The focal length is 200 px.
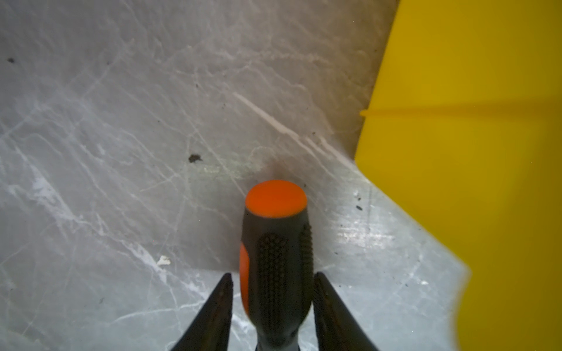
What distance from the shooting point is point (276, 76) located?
0.080 m

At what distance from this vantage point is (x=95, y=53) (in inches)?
3.29

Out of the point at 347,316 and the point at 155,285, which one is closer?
the point at 347,316

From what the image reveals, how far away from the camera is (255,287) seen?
7.0cm

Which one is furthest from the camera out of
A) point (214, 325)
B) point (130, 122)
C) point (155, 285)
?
point (155, 285)

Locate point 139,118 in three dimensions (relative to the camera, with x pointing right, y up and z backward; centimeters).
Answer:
(-6.3, 2.3, -8.9)

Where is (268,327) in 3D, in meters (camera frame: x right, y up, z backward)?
(-0.003, -0.053, -0.072)

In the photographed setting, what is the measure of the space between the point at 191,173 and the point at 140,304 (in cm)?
8.6

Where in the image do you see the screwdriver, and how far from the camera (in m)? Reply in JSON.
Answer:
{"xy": [276, 243], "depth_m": 0.065}

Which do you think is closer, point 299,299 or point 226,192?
point 299,299

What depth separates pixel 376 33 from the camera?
7.3 centimetres

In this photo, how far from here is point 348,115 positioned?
0.082 metres

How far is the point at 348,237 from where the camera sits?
0.096 meters

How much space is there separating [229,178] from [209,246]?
3.7 centimetres

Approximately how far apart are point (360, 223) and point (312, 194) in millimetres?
27

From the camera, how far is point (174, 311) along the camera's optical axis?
0.116 meters

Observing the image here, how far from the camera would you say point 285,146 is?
0.286 ft

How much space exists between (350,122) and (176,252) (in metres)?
0.107
